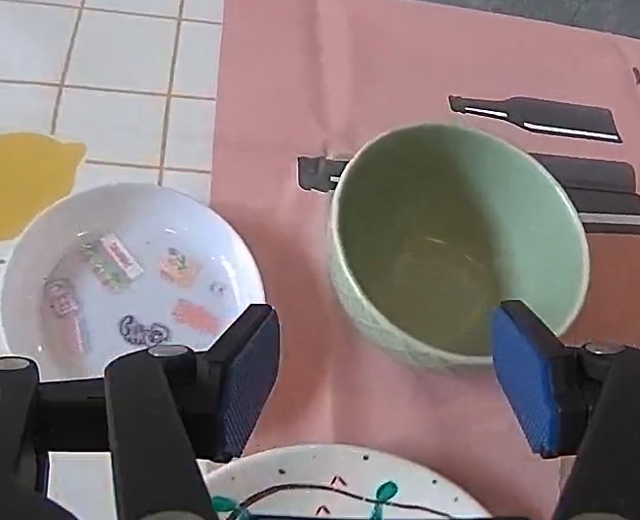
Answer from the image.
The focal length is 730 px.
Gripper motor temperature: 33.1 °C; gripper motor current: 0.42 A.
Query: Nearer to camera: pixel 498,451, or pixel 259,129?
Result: pixel 498,451
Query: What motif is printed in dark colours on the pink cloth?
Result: The pink cloth is printed with dark bottle shapes.
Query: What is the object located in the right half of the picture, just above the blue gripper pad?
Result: A green bowl.
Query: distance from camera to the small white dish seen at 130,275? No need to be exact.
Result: 27 cm
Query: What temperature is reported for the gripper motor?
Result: The reported gripper motor temperature is 33.1 °C.
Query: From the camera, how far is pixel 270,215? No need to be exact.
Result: 29 cm
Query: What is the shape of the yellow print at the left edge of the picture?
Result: The yellow print is a rounded oval with a pointed tip, resembling a lemon.
